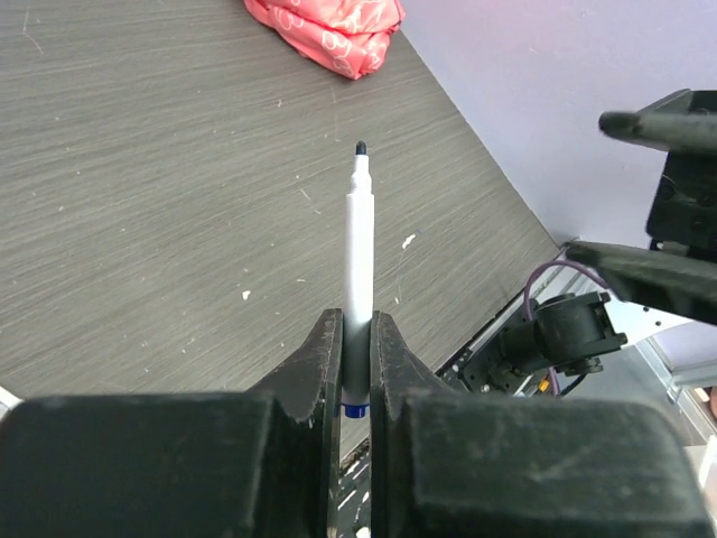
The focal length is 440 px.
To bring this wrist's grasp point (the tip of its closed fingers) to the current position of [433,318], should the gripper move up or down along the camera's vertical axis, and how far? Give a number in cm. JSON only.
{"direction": "down", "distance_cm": 4.3}

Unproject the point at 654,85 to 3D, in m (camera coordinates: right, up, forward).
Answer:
(0.413, 0.259, 0.606)

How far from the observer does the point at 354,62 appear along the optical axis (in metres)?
0.610

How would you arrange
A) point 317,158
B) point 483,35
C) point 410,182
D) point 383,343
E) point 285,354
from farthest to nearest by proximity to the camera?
point 483,35
point 410,182
point 317,158
point 285,354
point 383,343

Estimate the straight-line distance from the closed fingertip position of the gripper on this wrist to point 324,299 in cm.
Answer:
34.5

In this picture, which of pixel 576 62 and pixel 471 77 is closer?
pixel 576 62

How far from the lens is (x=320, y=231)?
1.723 feet

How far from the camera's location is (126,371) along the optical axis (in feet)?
1.224

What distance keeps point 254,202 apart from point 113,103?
0.585 ft

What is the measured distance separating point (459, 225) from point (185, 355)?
16.54 inches

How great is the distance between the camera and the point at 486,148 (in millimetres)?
766

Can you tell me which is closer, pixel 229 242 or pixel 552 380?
pixel 229 242

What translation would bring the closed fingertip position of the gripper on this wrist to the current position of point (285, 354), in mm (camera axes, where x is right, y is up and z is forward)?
(-72, -68, 296)

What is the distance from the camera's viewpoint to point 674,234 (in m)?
0.186

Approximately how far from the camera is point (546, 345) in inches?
19.90

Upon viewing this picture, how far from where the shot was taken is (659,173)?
65.3cm

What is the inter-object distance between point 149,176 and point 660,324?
548 millimetres

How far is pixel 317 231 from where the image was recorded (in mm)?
523

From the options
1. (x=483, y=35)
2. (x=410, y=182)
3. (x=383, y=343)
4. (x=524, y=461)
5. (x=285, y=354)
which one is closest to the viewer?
(x=524, y=461)

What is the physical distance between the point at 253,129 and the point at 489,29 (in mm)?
452

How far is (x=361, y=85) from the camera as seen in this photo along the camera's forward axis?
2.180 feet

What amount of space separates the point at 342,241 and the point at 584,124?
0.452m

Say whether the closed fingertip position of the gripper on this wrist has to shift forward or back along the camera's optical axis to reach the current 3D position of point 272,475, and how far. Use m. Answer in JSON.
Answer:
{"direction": "back", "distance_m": 0.113}

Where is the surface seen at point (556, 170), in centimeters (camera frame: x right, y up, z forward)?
(34.0, 17.3, 75.2)

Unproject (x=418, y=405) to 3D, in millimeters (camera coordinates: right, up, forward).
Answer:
(5, -11, 37)

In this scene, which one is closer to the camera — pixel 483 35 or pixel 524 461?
pixel 524 461

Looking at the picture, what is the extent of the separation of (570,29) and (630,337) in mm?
468
